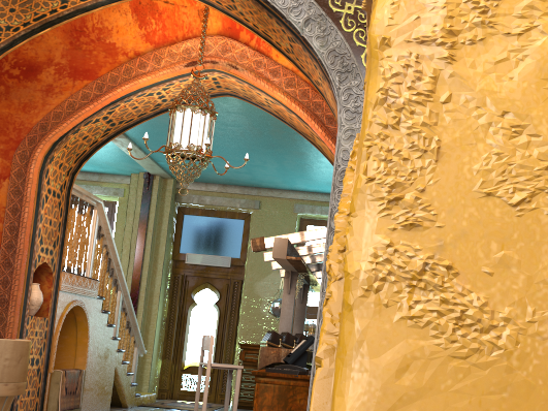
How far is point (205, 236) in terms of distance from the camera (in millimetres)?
18343

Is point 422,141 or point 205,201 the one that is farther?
point 205,201

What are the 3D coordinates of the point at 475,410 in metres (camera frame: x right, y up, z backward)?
(0.22, -0.22, -0.92)

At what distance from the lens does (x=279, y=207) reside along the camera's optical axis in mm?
18109

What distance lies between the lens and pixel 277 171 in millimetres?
16395

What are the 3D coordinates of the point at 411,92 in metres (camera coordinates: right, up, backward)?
(0.15, 0.13, -0.99)

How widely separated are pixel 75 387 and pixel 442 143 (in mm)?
11733

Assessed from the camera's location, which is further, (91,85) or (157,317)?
(157,317)

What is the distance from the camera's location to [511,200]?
96 cm

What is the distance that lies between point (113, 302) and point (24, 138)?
4109mm

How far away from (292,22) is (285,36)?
0.56 metres

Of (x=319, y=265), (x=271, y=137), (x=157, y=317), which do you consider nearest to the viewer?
(x=271, y=137)

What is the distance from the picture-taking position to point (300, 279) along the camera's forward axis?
45.1 ft

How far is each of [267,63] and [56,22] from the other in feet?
8.73

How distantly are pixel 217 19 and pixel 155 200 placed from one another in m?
7.94

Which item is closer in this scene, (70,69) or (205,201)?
(70,69)

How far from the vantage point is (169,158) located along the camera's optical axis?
9544 mm

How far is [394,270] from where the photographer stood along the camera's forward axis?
0.96 meters

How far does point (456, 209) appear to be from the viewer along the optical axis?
37.9 inches

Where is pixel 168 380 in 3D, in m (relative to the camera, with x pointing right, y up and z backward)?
(-2.07, -3.54, -17.88)

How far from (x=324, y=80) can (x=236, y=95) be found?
4237mm

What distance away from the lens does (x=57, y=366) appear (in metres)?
12.7

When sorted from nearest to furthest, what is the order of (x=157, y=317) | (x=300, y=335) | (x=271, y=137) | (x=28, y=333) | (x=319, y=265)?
(x=28, y=333), (x=300, y=335), (x=271, y=137), (x=319, y=265), (x=157, y=317)
